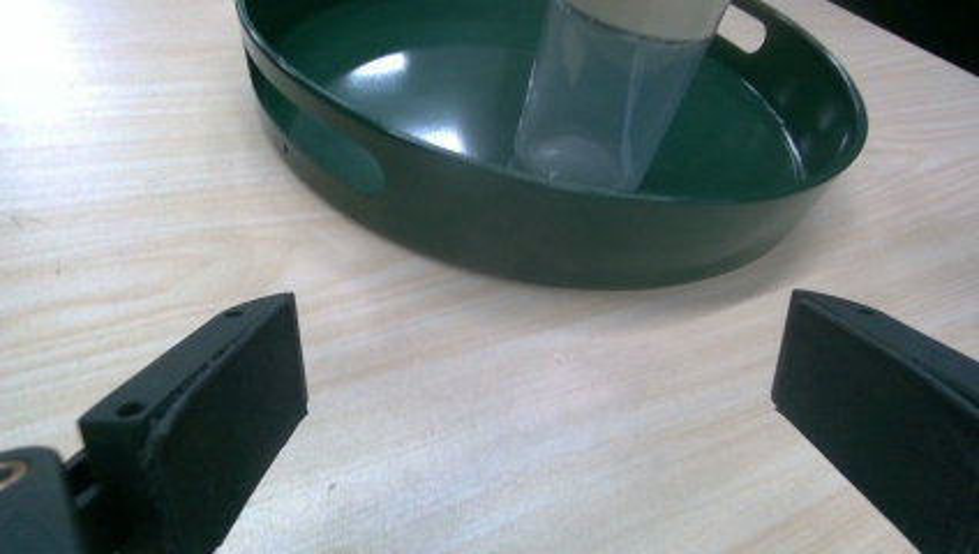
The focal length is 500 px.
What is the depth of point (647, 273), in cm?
18.8
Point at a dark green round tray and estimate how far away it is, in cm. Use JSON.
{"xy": [389, 77], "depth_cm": 27.7}
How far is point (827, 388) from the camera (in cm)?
8.1
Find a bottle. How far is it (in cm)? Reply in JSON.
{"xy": [624, 47], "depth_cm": 16.9}
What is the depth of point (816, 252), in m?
0.233
